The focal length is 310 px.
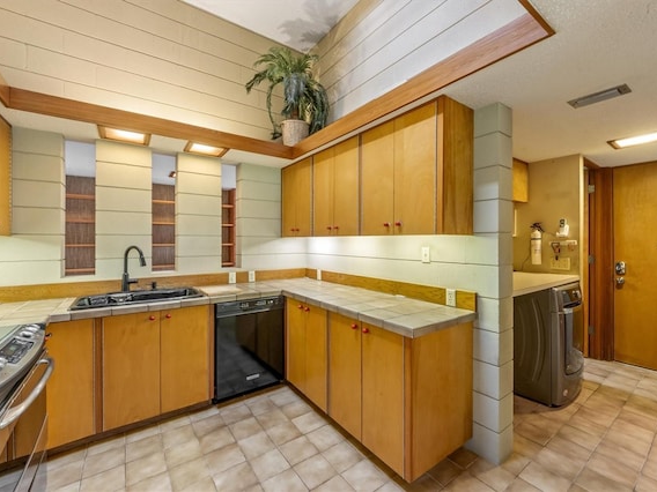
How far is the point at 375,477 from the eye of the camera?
5.69 ft

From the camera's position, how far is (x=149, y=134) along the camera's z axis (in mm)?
2330

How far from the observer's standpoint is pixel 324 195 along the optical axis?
2721 millimetres

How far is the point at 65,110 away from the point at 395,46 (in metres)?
2.31

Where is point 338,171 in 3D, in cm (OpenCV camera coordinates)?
(8, -62, 255)

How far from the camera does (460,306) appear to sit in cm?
198

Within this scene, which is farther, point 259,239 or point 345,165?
point 259,239

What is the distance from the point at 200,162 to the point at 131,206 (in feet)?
2.38

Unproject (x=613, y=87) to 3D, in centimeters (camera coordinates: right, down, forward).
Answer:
(155, -87, 167)

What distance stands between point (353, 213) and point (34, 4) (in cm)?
277

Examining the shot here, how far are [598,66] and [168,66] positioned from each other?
3.11m

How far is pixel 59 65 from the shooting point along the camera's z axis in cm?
231

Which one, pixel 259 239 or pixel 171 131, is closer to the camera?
pixel 171 131

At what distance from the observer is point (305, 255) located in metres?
3.60

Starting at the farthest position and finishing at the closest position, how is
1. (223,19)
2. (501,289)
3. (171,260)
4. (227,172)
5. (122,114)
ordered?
(171,260)
(227,172)
(223,19)
(122,114)
(501,289)

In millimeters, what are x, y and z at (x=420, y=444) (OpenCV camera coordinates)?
(493, 1065, 1642)

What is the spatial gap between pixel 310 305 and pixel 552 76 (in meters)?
2.05

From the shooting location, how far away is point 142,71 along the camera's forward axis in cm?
262

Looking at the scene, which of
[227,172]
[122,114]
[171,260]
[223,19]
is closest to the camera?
[122,114]

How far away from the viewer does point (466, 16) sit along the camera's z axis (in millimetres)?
1779

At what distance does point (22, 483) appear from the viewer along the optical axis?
1.24m

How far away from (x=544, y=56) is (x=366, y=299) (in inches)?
67.5
